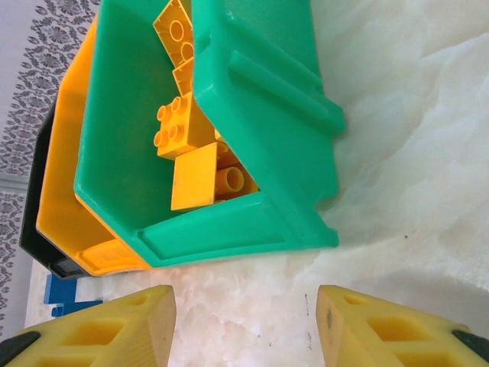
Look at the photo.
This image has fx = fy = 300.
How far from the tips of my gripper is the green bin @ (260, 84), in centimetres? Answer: 6.6 cm.
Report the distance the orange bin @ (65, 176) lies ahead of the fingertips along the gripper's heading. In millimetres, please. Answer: 172 mm.
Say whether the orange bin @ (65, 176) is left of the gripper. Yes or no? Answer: Yes.
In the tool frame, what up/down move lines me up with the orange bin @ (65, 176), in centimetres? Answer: 3.3 cm down.
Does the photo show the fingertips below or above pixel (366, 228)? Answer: Below.
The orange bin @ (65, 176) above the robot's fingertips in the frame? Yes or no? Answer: Yes.
